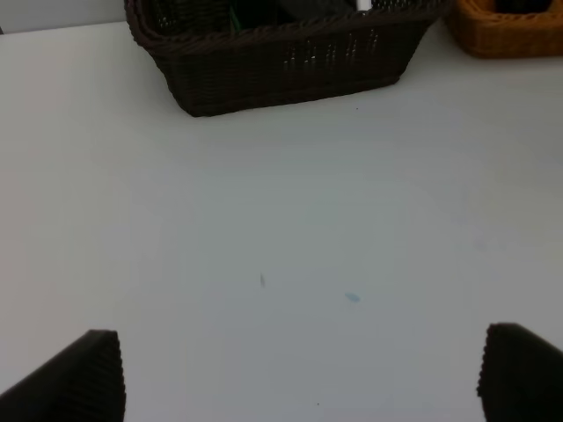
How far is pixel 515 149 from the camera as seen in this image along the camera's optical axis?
0.54 m

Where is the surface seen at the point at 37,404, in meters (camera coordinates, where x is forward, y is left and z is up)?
(0.088, 0.041, -0.031)

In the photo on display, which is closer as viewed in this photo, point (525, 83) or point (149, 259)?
point (149, 259)

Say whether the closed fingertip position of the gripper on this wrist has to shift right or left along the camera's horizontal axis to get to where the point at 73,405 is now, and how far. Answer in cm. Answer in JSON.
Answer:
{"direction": "left", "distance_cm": 3.9}

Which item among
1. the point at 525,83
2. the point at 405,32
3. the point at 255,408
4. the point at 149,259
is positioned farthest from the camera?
the point at 525,83

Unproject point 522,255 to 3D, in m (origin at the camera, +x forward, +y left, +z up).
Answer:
(0.457, -0.201, -0.035)

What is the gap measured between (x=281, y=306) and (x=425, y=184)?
0.19m

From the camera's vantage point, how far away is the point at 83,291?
0.42 metres

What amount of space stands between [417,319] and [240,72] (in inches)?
10.69

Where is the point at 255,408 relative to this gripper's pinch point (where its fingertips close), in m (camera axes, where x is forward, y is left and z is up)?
(0.247, 0.025, -0.104)

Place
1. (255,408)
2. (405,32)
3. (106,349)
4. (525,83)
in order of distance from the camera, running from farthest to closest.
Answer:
(525,83) > (405,32) > (255,408) > (106,349)

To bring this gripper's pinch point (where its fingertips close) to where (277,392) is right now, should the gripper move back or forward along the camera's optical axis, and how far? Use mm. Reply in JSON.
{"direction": "forward", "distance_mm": 254}

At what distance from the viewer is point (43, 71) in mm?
575

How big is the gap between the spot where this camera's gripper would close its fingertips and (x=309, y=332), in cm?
28.9

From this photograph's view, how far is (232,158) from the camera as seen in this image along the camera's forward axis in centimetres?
51.3

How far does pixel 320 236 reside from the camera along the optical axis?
1.510 ft

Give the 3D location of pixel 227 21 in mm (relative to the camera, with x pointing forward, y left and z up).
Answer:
(638, 70, 229)

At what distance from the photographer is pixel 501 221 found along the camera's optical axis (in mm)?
479

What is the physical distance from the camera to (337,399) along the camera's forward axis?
0.38 meters

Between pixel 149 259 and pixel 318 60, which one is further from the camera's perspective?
pixel 318 60

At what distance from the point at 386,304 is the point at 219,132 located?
0.24 meters

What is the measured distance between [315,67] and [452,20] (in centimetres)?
20.9

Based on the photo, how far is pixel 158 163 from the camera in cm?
50.4

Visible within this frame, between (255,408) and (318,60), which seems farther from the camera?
(318,60)

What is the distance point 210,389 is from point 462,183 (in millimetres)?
296

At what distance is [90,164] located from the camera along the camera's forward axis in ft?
1.64

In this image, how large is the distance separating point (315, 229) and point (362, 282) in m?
0.06
